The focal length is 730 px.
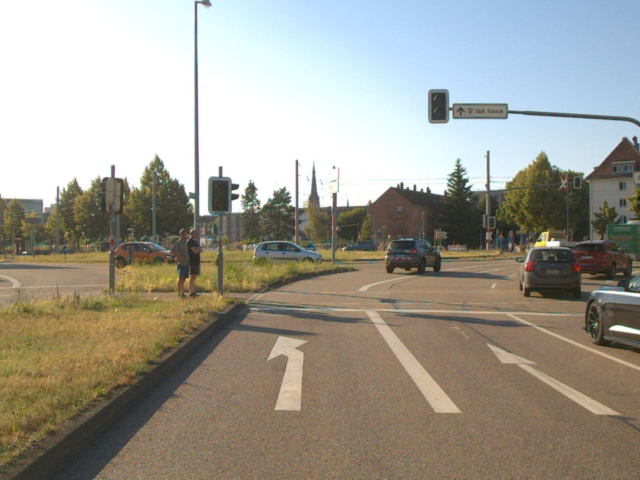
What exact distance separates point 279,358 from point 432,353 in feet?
7.32

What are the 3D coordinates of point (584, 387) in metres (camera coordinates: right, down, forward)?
(2.90, 1.55, 8.04)

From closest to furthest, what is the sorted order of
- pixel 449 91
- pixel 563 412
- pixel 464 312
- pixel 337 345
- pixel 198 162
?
pixel 563 412
pixel 337 345
pixel 464 312
pixel 449 91
pixel 198 162

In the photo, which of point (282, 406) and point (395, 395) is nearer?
point (282, 406)

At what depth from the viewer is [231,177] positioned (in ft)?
66.8

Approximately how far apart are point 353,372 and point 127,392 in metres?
2.97

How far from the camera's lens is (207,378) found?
8191mm

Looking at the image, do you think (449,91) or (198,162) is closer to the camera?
(449,91)

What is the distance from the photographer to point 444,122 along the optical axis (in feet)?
75.0

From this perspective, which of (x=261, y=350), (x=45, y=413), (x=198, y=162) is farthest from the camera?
(x=198, y=162)

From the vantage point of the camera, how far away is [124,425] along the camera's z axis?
602 cm

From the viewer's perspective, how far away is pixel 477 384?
8.16 m

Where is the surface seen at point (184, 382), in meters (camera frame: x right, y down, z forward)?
(-1.47, 1.47, 7.98)

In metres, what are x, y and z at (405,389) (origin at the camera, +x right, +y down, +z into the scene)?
(0.91, 1.52, 7.77)

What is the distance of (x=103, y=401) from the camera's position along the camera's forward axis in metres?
6.26

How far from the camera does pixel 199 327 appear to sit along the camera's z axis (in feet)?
38.4

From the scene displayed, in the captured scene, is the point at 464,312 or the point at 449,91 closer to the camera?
the point at 464,312

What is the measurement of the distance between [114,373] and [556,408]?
431 centimetres

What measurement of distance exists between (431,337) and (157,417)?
6.61m

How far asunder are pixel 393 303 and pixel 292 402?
11.9 meters

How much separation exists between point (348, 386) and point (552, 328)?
7000mm

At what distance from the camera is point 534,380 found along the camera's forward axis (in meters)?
8.49

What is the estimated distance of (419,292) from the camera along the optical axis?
74.4 feet
